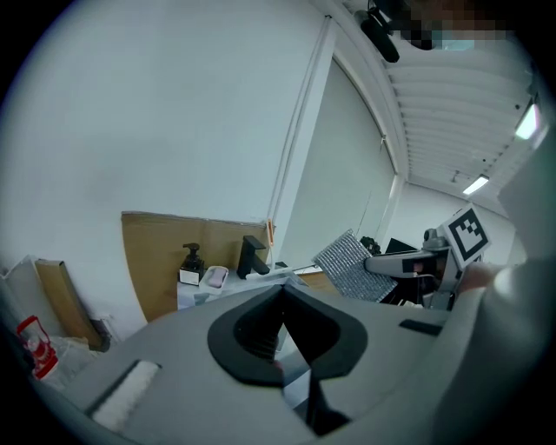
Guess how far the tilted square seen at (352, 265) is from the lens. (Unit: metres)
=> About 0.199 metres
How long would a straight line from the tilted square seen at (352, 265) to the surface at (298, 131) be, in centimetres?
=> About 61.0 centimetres
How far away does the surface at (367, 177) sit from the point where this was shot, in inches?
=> About 63.6 inches
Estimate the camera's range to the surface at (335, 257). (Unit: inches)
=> About 8.4 inches
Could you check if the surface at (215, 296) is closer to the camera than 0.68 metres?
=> Yes
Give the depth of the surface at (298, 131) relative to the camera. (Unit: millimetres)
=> About 548 millimetres
